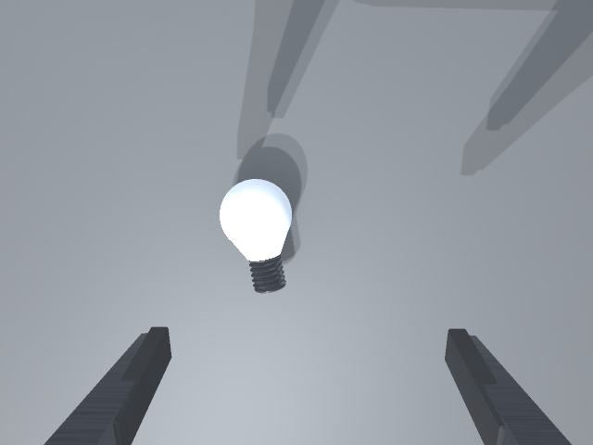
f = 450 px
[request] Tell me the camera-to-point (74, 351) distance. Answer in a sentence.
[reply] The camera is separated from point (74, 351) by 0.22 m.
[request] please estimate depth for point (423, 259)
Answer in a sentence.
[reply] Point (423, 259) lies at roughly 0.19 m from the camera.
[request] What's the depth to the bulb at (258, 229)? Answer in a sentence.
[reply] In camera coordinates, the bulb at (258, 229) has a depth of 0.17 m.
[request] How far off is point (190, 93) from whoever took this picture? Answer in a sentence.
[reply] Along the camera's viewing axis, point (190, 93) is 0.19 m out.
